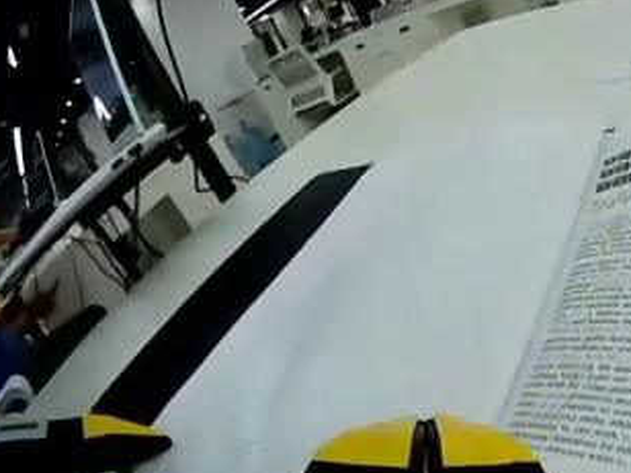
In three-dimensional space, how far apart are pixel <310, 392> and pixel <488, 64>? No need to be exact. about 51 cm
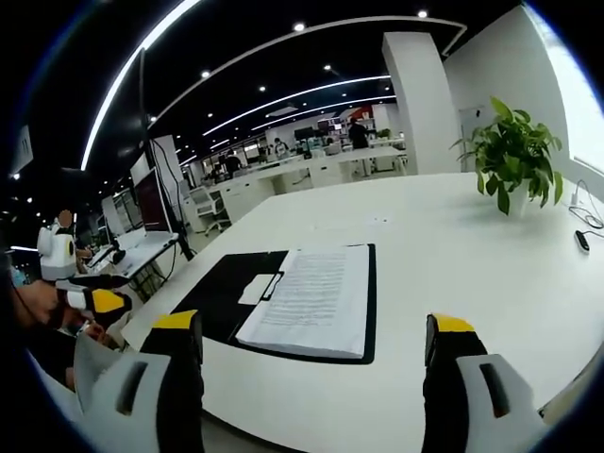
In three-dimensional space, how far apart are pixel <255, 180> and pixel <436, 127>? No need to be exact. about 265 cm
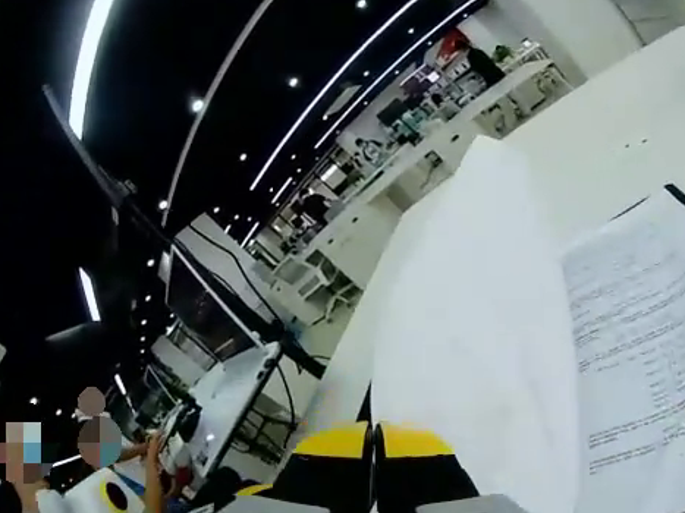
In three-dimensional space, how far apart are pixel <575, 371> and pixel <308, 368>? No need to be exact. about 60 cm
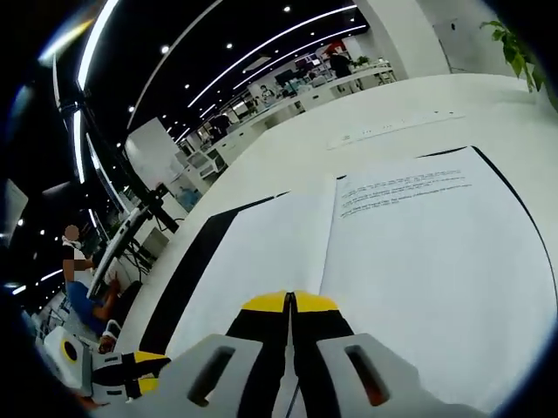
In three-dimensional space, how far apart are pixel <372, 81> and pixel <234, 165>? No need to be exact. about 469 cm
